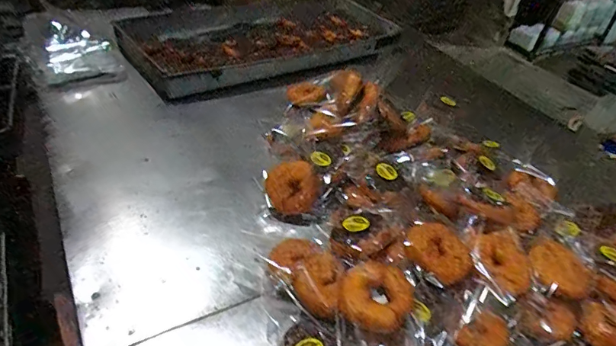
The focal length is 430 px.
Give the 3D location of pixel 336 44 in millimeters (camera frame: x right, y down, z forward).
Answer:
(87, -389, 1301)

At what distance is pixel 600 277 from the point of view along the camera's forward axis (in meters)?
0.68

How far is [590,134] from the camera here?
2.14m

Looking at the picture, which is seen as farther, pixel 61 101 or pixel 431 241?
pixel 61 101

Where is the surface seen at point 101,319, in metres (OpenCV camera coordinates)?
(-0.292, 0.208, 0.609)

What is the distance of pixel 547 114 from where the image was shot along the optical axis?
2.21 meters

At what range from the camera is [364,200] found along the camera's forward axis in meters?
0.77

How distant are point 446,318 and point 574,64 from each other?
6.985 feet

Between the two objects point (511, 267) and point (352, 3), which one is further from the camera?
point (352, 3)

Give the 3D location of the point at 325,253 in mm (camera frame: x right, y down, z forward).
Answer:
(26, 124, 661)

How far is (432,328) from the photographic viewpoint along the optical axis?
56.4 centimetres

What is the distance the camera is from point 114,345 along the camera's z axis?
1.954ft

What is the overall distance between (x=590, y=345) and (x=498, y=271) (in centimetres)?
16.8

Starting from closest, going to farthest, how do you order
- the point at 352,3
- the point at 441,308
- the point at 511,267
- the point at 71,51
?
the point at 441,308, the point at 511,267, the point at 71,51, the point at 352,3

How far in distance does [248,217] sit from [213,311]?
186 mm

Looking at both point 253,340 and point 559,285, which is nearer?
point 253,340

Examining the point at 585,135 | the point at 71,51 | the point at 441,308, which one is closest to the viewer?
the point at 441,308

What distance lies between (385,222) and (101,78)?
0.84 meters

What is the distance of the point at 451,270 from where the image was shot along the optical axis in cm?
62.3

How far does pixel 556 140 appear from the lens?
220.7 cm

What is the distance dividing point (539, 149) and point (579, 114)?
24.6 cm

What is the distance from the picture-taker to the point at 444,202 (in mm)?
763

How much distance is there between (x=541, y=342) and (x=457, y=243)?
180 millimetres
